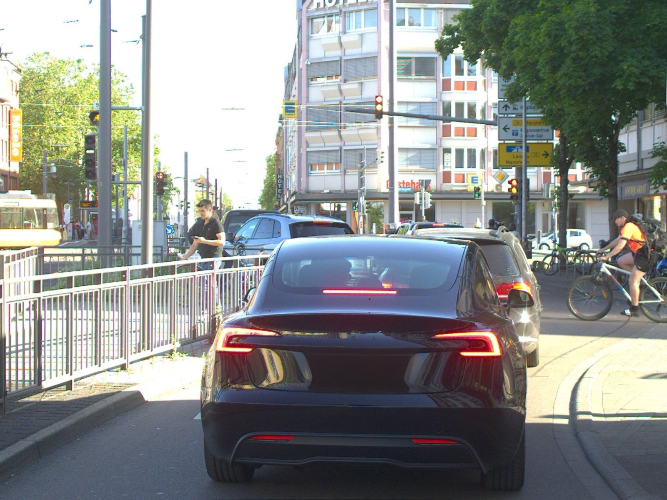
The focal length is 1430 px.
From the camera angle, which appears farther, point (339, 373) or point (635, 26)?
point (635, 26)

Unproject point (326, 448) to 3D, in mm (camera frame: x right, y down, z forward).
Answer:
(-37, 1018, 7393)

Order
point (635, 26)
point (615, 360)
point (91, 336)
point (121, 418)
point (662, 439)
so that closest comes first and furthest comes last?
point (662, 439), point (121, 418), point (91, 336), point (615, 360), point (635, 26)

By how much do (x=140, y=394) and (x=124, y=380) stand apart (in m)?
0.90

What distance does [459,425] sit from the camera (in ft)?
24.6

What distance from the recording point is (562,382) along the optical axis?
1381 cm

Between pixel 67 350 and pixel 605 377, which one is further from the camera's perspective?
pixel 605 377

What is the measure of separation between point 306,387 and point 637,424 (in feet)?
14.0

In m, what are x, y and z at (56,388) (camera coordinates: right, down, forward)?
(-2.15, 1.07, 11.06)

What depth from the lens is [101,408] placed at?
10559 millimetres

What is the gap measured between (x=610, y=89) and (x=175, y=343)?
17951mm

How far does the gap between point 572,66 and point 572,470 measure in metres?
22.6

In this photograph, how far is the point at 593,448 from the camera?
9904mm

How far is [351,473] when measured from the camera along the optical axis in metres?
7.78

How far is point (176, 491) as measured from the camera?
8162 millimetres

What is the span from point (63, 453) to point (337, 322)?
8.60 feet

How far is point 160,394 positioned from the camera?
12.0 m

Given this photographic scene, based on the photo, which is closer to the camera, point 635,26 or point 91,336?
point 91,336

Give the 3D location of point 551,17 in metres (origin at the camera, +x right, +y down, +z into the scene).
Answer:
(4.78, -5.06, 31.33)

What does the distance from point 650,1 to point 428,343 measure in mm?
24244

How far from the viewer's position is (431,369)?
7.42m

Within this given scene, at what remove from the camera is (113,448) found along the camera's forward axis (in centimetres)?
948

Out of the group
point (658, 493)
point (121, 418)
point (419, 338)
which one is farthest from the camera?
point (121, 418)
